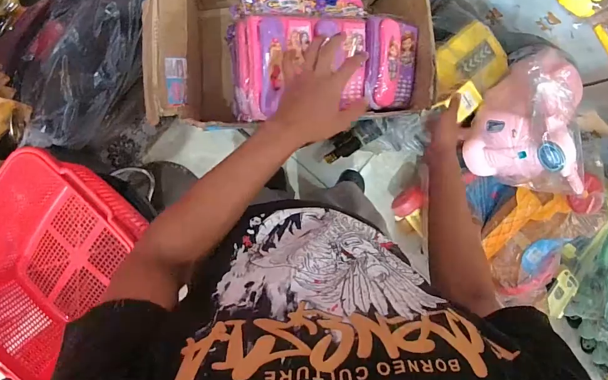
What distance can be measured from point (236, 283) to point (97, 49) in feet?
2.669

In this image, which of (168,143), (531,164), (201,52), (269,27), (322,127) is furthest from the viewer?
(168,143)

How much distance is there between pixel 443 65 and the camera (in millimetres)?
1116

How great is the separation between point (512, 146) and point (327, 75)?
27.92 inches

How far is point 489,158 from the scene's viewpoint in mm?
1043

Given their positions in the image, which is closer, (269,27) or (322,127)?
(322,127)

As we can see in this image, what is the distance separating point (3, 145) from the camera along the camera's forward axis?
1.973ft

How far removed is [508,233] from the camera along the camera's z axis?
111.3cm

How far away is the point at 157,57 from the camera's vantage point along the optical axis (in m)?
0.582

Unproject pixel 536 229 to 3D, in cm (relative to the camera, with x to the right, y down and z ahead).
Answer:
(74.5, 13.9, 107.3)

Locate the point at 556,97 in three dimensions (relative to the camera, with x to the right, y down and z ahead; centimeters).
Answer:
(63.9, -21.6, 79.9)

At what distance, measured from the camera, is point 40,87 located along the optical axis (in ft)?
2.532

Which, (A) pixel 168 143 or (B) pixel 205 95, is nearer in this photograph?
(B) pixel 205 95

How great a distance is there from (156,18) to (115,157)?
0.816 metres

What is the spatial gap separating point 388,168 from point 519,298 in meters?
0.714

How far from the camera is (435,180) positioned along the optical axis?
1.825 feet

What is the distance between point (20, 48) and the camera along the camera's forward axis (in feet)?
2.618

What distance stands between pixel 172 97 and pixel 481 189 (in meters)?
1.018

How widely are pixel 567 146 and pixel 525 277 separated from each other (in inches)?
19.14

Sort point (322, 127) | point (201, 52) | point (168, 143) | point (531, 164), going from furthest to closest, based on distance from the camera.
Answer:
point (168, 143)
point (531, 164)
point (201, 52)
point (322, 127)

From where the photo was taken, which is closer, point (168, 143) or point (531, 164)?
point (531, 164)

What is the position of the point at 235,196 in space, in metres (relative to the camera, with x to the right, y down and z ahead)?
(-0.078, 0.007, 0.439)

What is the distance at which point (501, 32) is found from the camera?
50.22 inches
